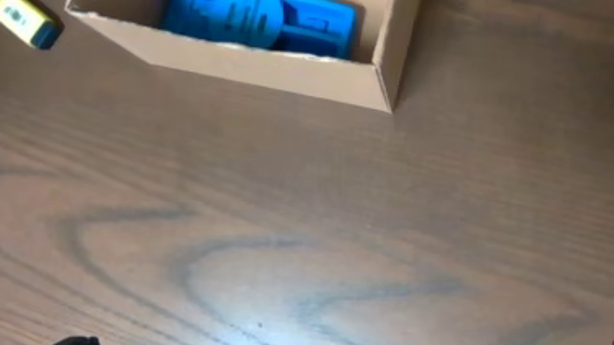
Input: If I'm looking through this camera, how far away is the spot at (592, 287)?
Output: roughly 325 mm
Input: Tell me if the spot at (479, 18) is nearer to the camera than 900 mm.
Output: yep
Input: If I'm looking through this camera, how far away is the spot at (390, 36)?
Output: roughly 295 mm
Input: What distance separates the spot at (518, 48) from the camera?
Output: roughly 357 mm
Input: camera to the spot at (541, 331) distance pls
Output: roughly 329 mm
